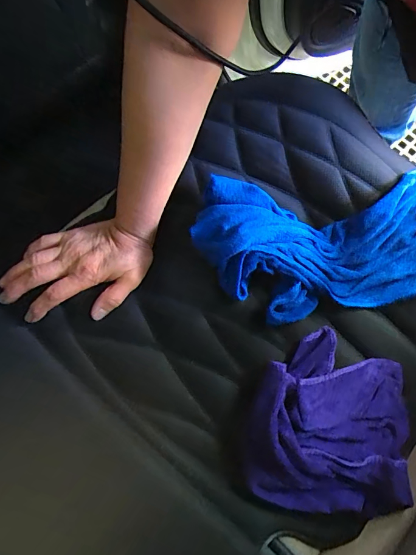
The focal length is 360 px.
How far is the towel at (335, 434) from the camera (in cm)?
38.9
